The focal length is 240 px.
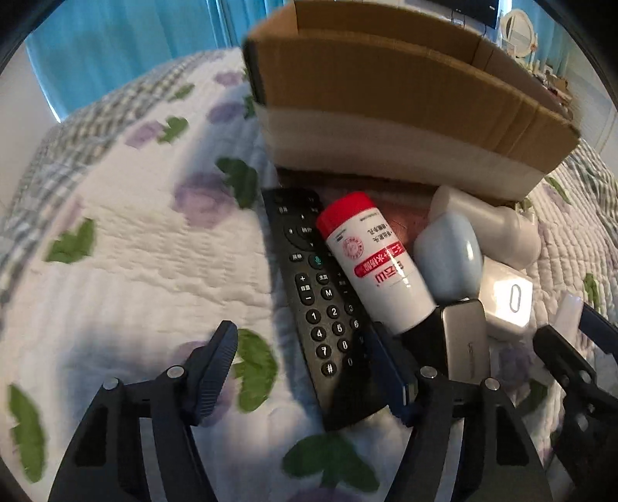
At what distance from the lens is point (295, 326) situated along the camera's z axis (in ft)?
0.394

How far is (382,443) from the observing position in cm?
9.7

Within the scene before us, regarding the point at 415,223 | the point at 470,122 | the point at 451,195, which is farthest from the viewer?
the point at 415,223

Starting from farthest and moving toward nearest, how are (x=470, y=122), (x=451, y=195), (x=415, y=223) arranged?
(x=415, y=223) → (x=451, y=195) → (x=470, y=122)

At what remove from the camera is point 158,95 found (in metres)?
0.203

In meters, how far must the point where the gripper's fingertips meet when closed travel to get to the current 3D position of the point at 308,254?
0.041

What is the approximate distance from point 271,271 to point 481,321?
0.424 ft

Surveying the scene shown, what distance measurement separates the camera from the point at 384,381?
83mm

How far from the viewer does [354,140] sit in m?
0.112

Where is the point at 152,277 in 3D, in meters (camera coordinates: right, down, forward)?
(-0.088, 0.007, 0.123)

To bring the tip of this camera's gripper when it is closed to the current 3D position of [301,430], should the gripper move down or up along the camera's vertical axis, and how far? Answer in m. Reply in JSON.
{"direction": "down", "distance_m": 0.048}

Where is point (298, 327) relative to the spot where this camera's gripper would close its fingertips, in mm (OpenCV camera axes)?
(0, -3, -14)

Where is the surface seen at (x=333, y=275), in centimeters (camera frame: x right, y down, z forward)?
(1.8, 0.6, 12.9)

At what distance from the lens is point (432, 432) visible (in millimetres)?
46

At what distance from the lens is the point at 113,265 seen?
0.112m

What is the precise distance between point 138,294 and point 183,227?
0.049m

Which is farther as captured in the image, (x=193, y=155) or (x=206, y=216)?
(x=193, y=155)

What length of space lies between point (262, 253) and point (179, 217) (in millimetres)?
58

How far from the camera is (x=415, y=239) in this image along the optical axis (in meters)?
0.134

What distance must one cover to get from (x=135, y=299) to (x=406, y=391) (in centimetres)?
14.1

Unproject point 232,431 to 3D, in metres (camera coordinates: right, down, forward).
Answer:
(-0.034, 0.083, 0.094)

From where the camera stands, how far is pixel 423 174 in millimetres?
125

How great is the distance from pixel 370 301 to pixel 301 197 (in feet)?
0.265

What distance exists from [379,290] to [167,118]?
24.6 cm

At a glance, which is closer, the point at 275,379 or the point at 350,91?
the point at 350,91

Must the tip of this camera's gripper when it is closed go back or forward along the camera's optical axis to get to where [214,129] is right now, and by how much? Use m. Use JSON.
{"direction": "forward", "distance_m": 0.048}

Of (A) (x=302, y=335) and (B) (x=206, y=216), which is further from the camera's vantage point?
(B) (x=206, y=216)
